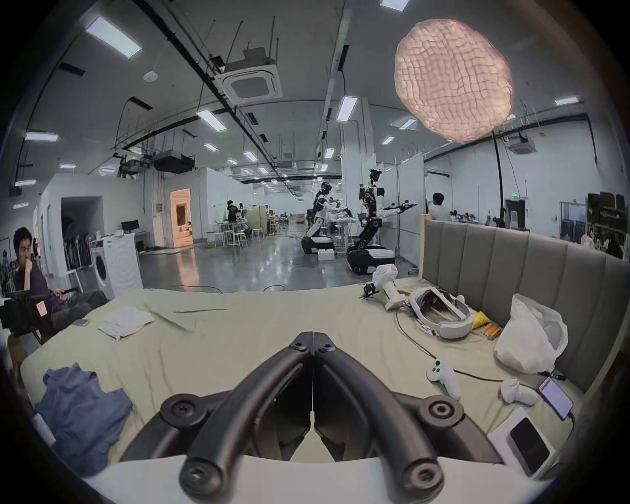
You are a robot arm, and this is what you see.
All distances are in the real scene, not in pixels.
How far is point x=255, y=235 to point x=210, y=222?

Roughly 175 centimeters

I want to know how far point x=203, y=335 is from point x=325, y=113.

Roughly 622 centimeters

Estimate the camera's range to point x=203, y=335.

Roughly 53 centimeters

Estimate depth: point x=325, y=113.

Roughly 471 centimeters

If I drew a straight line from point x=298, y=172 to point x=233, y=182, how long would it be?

Roughly 253 centimeters

